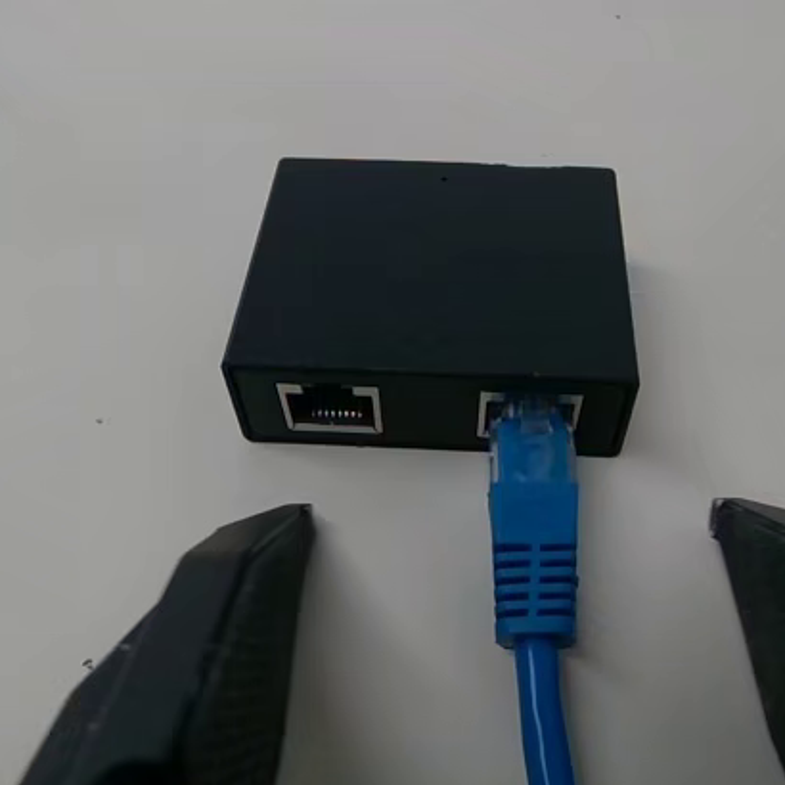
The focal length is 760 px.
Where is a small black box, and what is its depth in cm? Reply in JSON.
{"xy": [420, 291], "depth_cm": 10.6}
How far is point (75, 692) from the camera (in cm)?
6.3
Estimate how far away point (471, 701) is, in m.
0.091
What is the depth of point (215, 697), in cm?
6.2
